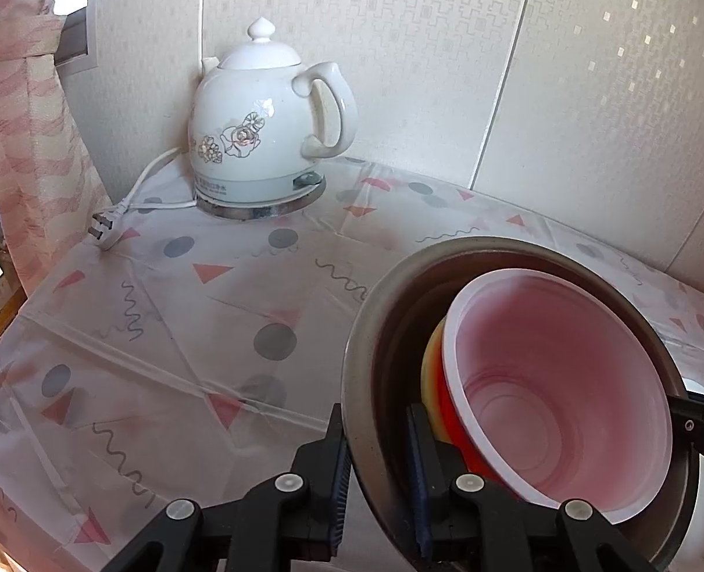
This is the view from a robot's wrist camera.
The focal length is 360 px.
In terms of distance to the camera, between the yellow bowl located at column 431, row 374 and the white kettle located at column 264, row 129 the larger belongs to the white kettle.
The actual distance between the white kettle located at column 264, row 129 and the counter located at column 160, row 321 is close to 19 cm.
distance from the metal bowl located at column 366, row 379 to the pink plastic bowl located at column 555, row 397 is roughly 11 cm
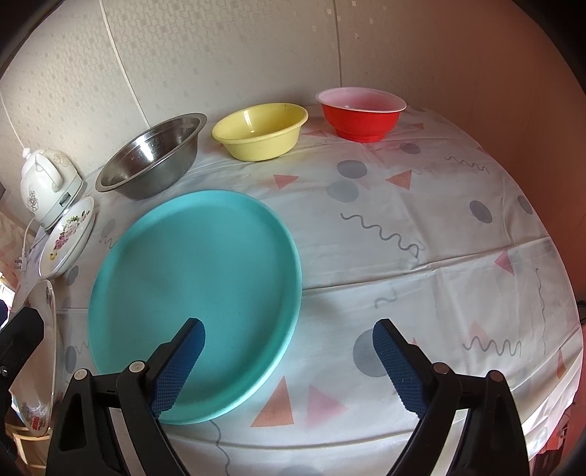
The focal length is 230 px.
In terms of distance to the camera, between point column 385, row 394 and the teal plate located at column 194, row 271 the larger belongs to the teal plate located at column 194, row 271.
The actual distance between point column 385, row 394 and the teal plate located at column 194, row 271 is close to 16 cm.
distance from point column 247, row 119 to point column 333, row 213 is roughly 19 cm
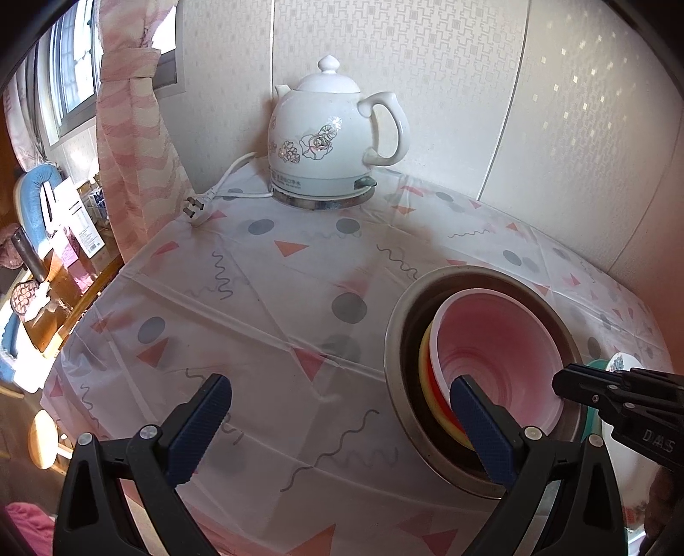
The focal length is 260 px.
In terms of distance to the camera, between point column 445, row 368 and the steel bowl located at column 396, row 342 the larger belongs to point column 445, row 368.
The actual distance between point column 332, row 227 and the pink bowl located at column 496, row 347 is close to 22 cm.
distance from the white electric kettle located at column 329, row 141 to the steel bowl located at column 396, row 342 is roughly 23 cm
